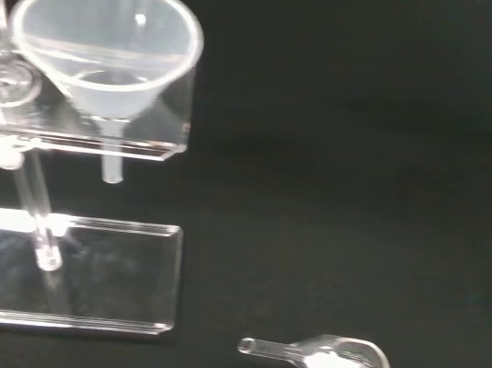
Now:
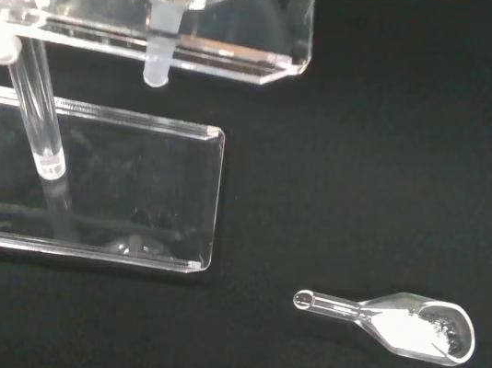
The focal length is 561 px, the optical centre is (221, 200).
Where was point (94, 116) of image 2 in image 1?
[83, 225]
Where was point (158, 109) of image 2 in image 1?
[131, 217]
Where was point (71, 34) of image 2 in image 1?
[55, 143]
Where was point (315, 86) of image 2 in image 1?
[252, 193]
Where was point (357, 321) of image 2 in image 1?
[291, 360]
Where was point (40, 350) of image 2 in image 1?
out of view
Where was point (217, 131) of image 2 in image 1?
[176, 228]
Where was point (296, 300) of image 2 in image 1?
[239, 346]
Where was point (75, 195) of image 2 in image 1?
[68, 281]
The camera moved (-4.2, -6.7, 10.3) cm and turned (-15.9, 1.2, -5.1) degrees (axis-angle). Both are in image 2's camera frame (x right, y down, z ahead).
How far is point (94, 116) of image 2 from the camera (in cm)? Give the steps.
Same point in image 1: (83, 225)
Lens distortion: small
With the camera's turn undone = (83, 225) rotated by (15.9, -1.2, 5.1) degrees = (71, 53)
Shift in y = 53 - 116 = -63 px
Pixels from centre = 53 - 200 = -147 px
Depth = (focal length * move down - pixels from centre * move ahead) / shift = (561 * (-6.7) - (-147) * 10.3) / (-63) = (-3758.7 - (-1514.1)) / (-63) = -2244.6 / (-63) = 35.6 cm
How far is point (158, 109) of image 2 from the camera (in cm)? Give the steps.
Same point in image 1: (131, 217)
Lens distortion: small
With the camera's turn undone = (131, 217) rotated by (15.9, -1.2, 5.1) degrees = (122, 49)
Shift in y = 49 - 109 = -60 px
Pixels from centre = 49 - 200 = -151 px
Depth = (focal length * move down - pixels from centre * move ahead) / shift = (561 * (-6.7) - (-151) * 10.3) / (-60) = (-3758.7 - (-1555.3)) / (-60) = -2203.4 / (-60) = 36.7 cm
